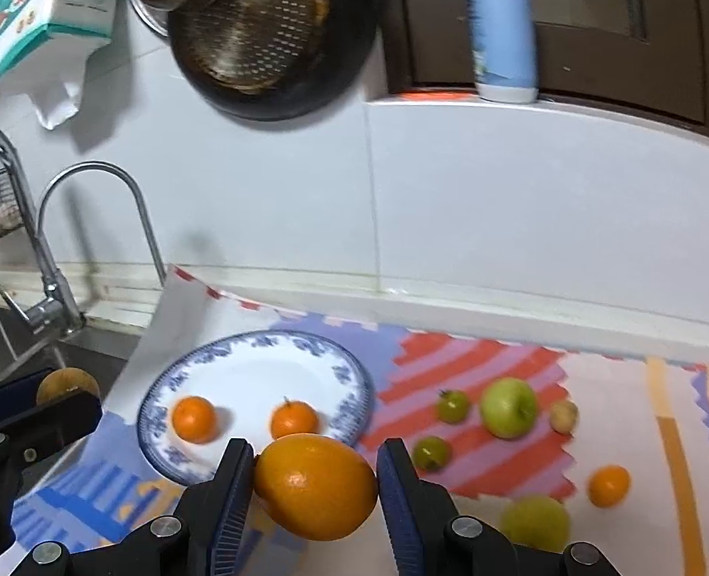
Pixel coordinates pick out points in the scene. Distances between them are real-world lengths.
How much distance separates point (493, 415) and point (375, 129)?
10.81 inches

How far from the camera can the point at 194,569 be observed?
0.194 feet

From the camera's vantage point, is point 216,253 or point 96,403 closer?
point 96,403

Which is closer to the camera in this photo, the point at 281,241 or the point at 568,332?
the point at 568,332

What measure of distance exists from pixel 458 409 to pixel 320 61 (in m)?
0.319

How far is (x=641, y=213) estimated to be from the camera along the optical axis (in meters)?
0.318

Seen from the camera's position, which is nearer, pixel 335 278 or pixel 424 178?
pixel 424 178

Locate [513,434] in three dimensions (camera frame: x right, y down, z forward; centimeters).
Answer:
(12.8, 11.1, 29.2)

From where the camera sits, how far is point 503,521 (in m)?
0.212

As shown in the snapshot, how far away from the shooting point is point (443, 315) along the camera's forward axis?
0.427 m

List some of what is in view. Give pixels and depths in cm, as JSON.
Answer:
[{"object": "plate", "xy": [349, 367], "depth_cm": 38.9}, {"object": "orange", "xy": [315, 496], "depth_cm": 9.7}]

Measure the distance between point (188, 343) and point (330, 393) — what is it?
0.189 meters

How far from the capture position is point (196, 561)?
0.060 meters

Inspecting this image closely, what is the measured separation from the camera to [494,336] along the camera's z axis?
1.360 feet

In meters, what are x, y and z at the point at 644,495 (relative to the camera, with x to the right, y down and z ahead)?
(0.236, 0.151, 0.233)

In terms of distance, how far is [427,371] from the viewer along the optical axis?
39.4cm

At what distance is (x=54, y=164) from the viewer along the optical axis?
1.732 feet

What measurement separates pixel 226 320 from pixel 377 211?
0.218m
